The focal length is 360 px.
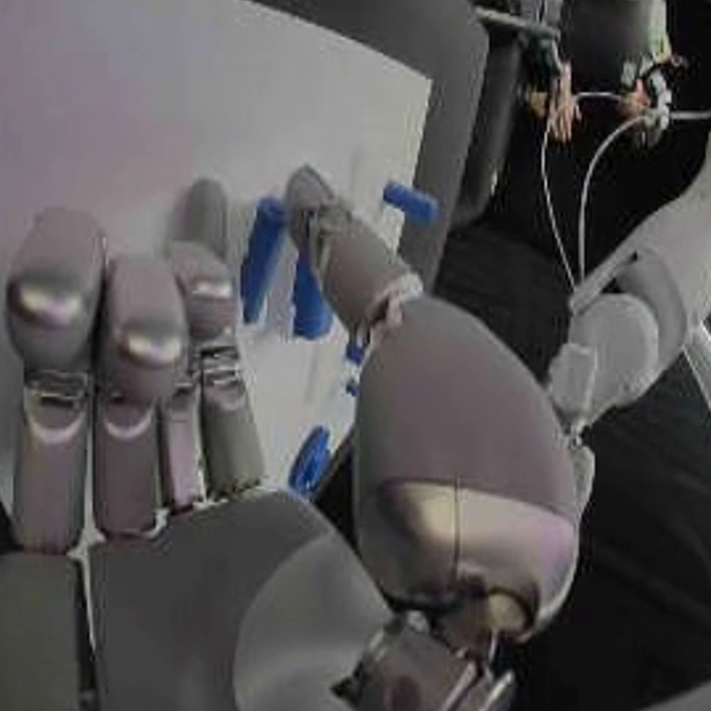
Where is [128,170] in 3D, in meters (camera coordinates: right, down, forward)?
(-0.066, -0.043, 0.083)

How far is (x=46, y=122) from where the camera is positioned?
0.055 m

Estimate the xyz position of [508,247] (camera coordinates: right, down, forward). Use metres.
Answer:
(1.264, -0.653, 2.741)

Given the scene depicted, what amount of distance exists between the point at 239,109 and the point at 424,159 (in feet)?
0.963

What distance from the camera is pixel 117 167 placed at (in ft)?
0.260

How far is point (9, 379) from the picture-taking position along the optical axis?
0.070 metres

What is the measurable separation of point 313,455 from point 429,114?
0.296m

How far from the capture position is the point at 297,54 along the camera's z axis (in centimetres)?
12.6

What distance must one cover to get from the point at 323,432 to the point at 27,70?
33.5 cm

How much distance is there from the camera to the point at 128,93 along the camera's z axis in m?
0.072

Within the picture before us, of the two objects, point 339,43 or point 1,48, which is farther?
point 339,43

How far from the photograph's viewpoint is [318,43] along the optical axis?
13.5 centimetres

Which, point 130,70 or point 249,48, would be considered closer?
point 130,70

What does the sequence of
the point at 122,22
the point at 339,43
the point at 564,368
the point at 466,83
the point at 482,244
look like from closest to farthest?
the point at 122,22
the point at 339,43
the point at 564,368
the point at 466,83
the point at 482,244

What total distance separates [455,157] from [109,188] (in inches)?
21.94

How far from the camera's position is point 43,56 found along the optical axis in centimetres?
4.7

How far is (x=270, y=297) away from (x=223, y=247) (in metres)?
0.050

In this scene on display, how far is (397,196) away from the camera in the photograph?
257 mm

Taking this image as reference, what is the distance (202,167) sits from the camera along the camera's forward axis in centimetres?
10.8

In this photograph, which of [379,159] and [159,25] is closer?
[159,25]

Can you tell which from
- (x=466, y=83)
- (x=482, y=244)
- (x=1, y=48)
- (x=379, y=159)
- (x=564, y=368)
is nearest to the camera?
(x=1, y=48)

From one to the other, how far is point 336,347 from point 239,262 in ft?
0.534

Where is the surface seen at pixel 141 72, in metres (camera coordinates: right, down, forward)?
(-0.058, -0.064, 0.073)
